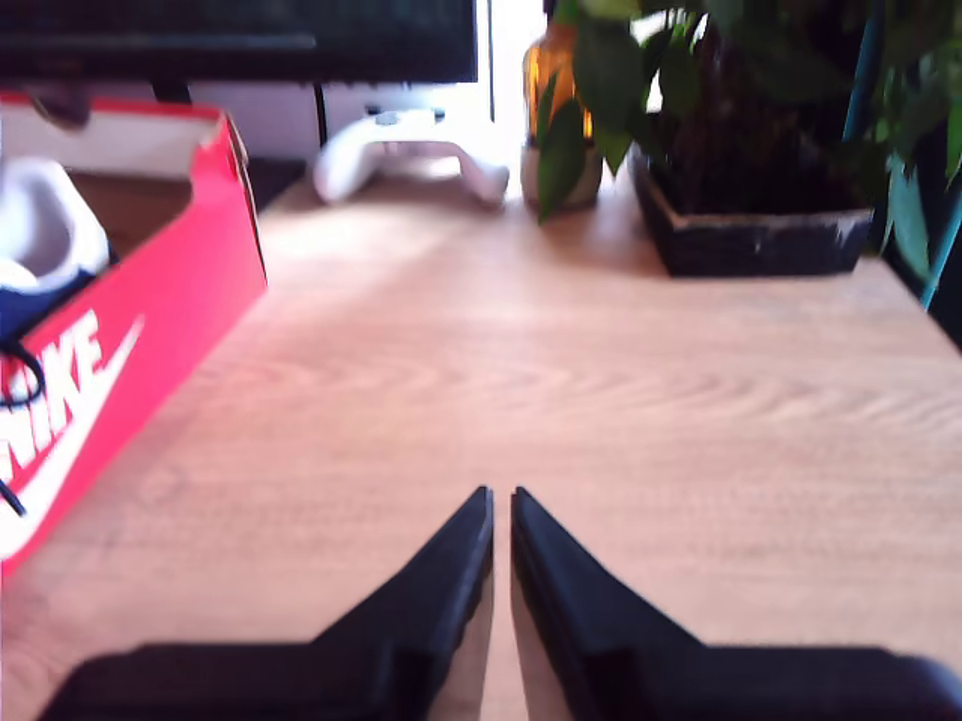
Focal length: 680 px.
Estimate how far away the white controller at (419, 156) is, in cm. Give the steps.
Real span ≈ 14.0 cm
Endpoints: (319, 155), (496, 157)
Span in the image = √((496 - 319)² + (157 - 155)²) = 177 px
Distance from the camera = focal length × real span / span in the image = 680 × 14.0 / 177 = 53.8 cm
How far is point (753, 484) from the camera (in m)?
0.289
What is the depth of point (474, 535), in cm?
10.8
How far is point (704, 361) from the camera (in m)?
0.360
